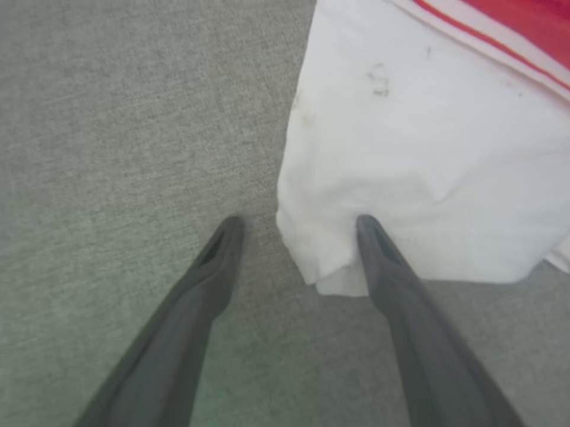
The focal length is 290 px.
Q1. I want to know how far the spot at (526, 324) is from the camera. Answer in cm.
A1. About 9.4 cm.

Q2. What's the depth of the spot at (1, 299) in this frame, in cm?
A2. Estimated at 10.0 cm.

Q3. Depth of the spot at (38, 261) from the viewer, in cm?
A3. The depth is 10.1 cm.

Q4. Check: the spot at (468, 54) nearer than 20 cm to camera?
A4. yep

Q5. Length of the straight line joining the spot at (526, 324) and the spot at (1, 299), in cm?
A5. I'd say 17.9 cm.

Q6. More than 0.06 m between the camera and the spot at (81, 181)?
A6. yep

